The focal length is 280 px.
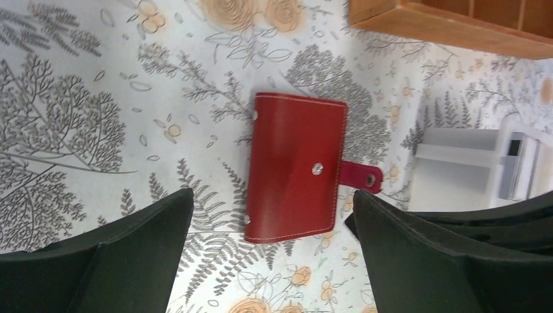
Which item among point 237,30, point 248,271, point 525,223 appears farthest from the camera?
point 248,271

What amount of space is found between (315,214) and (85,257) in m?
0.168

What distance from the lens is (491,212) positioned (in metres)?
0.159

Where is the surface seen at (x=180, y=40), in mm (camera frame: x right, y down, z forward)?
(-60, -73, 172)

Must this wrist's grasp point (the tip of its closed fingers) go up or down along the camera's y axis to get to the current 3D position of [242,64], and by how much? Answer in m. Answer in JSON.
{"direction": "up", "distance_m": 0.084}

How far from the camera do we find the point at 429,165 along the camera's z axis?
28.1cm

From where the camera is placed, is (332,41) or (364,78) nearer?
(332,41)

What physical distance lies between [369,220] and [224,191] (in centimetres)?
10.8

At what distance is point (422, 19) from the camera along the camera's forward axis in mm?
211

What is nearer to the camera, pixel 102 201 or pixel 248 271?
pixel 102 201

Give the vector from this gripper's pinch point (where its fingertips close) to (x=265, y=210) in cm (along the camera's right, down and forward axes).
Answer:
(-0.6, 1.7, 4.7)

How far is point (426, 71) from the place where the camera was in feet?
0.931

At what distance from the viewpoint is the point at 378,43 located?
0.248 m

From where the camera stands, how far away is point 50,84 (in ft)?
0.477

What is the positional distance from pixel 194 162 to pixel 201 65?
0.207 feet

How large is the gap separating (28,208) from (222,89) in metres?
0.127

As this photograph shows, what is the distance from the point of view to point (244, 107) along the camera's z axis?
0.197 m

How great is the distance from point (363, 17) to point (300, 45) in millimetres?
54

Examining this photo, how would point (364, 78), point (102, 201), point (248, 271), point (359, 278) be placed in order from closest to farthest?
point (102, 201) < point (248, 271) < point (364, 78) < point (359, 278)

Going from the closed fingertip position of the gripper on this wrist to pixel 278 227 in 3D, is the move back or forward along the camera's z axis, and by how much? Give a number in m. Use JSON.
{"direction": "forward", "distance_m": 0.052}

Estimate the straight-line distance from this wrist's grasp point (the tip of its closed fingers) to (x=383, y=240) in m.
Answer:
0.061

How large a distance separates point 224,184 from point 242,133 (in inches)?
1.50

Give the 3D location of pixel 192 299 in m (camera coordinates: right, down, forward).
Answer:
(-0.061, 0.100, 0.198)

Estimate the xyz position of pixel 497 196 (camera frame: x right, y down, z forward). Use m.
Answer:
(0.179, 0.030, 0.226)

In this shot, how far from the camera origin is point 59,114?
0.488 feet

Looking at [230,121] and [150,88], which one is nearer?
[150,88]

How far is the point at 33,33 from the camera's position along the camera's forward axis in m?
0.140
